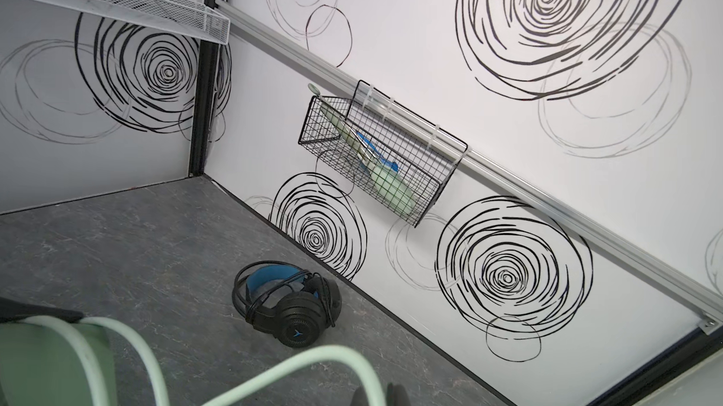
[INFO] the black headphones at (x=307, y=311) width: 0.14 meters.
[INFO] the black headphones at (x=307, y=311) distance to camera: 0.53 meters.
